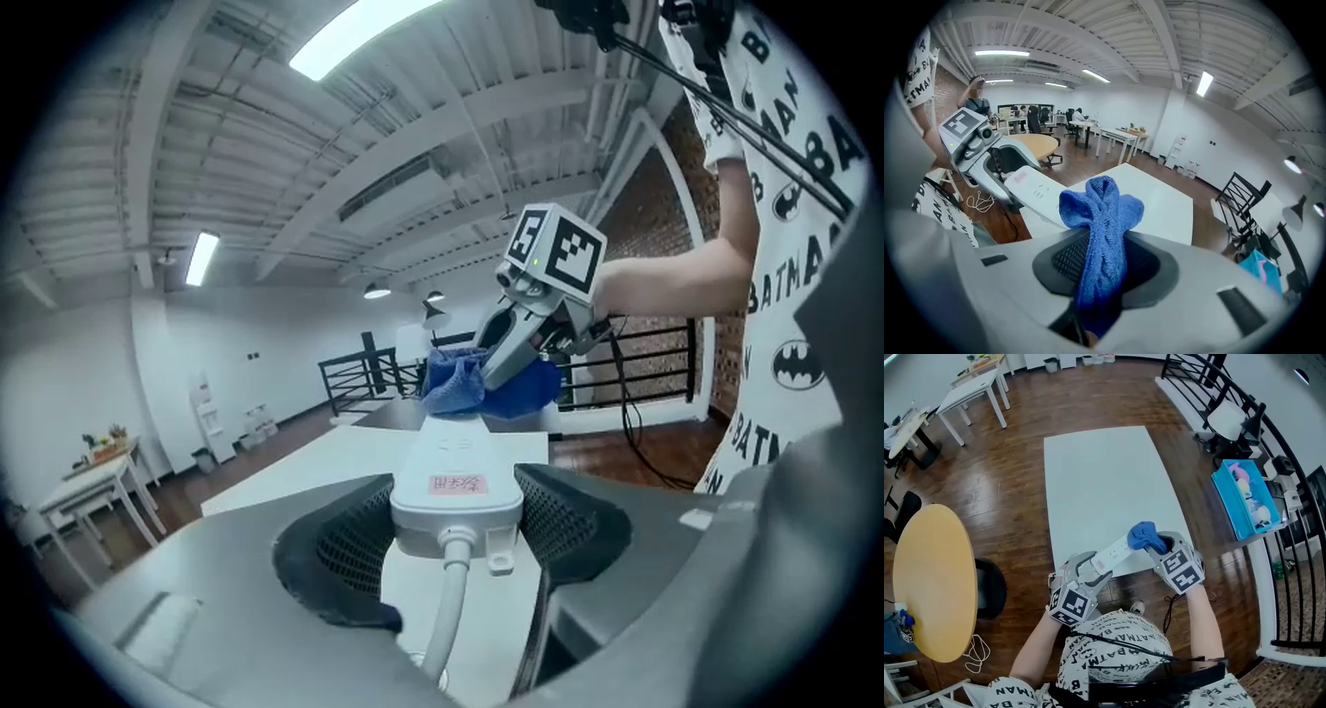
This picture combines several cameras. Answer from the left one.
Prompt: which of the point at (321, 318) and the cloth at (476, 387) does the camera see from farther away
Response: point at (321, 318)

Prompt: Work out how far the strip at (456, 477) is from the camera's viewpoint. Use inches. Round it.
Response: 4

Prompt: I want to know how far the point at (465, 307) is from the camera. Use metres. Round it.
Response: 5.39

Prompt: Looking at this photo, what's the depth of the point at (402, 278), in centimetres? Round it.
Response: 550

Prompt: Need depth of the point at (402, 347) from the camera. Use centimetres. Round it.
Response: 102

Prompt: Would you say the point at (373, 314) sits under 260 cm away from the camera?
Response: no

